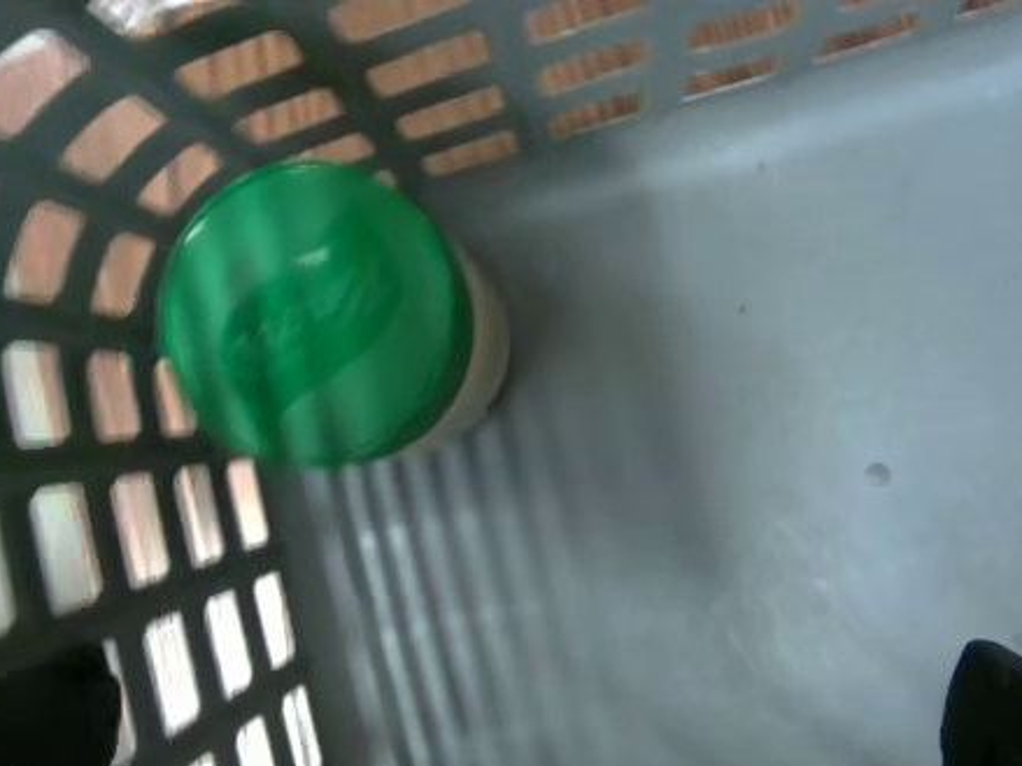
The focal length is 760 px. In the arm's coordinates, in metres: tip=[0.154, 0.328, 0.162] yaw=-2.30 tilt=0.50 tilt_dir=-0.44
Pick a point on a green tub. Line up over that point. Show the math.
Green tub: pixel (310, 315)
Going straight down, the gripper lands at: (559, 541)
Error right in the image ≈ -0.046 m
Error up in the image ≈ 0.056 m
Image right, in the arm's axes = (cos(yaw), sin(yaw)) = (cos(-2.30), sin(-2.30)) = (-0.666, -0.746)
Image up, in the arm's axes = (-sin(yaw), cos(yaw)) = (0.746, -0.666)
Move = error right × image right + error up × image up = -0.046 × (-0.666, -0.746) + 0.056 × (0.746, -0.666) = (0.072, -0.003) m
New position = tip + move = (0.154, 0.328) + (0.072, -0.003) = (0.226, 0.325) m
Length of the move = √(0.072² + (-0.003)²) = 0.072 m
Lined up before moving (within 0.02 m)? 0.072 ≥ 0.02, so no
